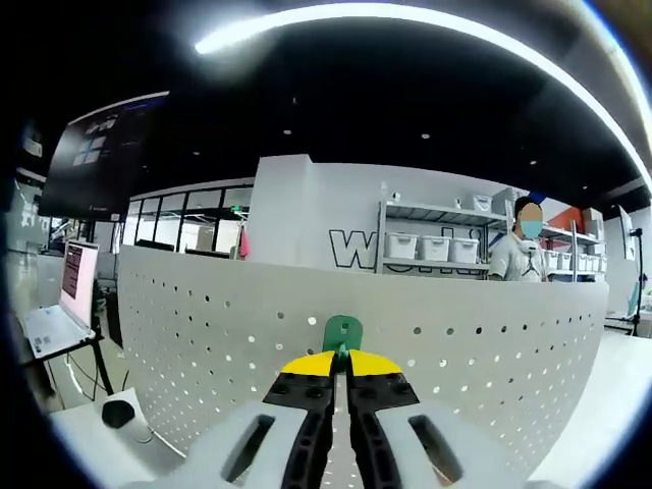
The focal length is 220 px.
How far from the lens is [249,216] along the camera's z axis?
2659 millimetres

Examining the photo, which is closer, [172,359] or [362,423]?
[362,423]

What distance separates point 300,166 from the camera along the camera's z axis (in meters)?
2.738

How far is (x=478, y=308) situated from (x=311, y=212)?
2.684 metres

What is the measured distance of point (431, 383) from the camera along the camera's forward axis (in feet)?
0.434

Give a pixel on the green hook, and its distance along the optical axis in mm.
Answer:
(342, 332), 135 mm

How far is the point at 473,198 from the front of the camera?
2.139m

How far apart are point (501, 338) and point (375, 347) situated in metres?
0.107

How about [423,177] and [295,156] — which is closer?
[423,177]

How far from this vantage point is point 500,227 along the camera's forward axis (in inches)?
87.93

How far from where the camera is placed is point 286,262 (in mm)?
2533

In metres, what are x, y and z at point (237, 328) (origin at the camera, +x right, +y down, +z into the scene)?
(-0.086, 0.067, 0.160)

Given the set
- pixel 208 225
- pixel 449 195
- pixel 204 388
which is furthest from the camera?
pixel 208 225

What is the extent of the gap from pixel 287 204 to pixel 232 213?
1.468 m

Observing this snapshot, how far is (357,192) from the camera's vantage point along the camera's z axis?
2693mm

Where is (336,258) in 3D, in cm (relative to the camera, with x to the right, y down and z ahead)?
(-2.6, 10.0, 263.5)

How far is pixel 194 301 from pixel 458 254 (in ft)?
7.396

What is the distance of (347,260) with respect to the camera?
261.9 cm
